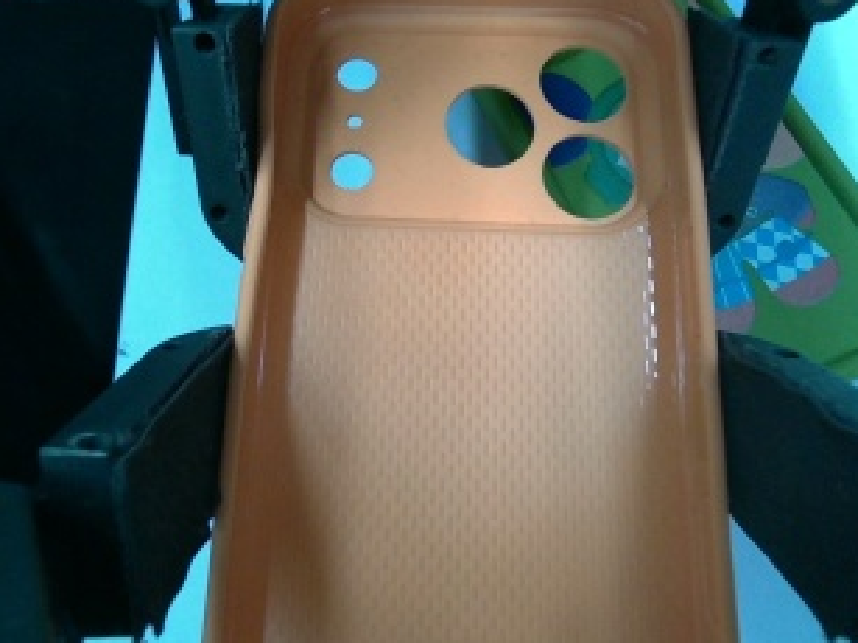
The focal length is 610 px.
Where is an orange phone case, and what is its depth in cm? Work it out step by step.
Pixel: (476, 468)
Edge pixels: (238, 315), (711, 315)
Size in the image = 711 - 238 = 473 px
Actual size ≈ 6.5 cm
Distance from the camera = focal length × actual size / size in the image = 610 × 6.5 / 473 = 8.4 cm
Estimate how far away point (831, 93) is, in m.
0.178
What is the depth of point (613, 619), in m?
0.079
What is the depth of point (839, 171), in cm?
15.6
